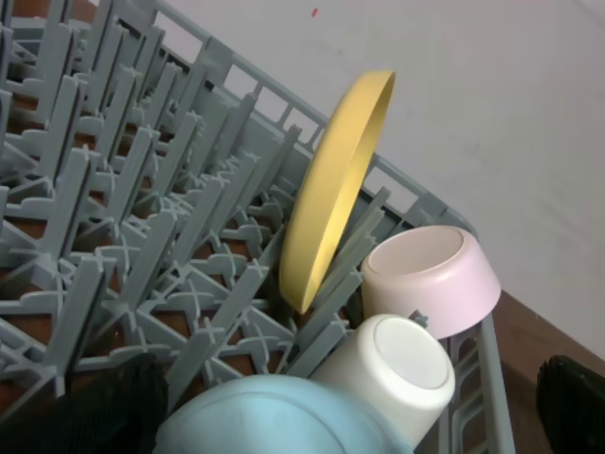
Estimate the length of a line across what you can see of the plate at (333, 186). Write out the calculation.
Real span ≈ 15.8 cm
Opposite edges: (286, 302), (376, 71)
Apparent span = √((376 − 286)² + (302 − 71)²) = 248 px
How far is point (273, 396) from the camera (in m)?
0.146
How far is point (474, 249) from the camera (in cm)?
32.6
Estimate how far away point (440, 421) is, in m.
0.278
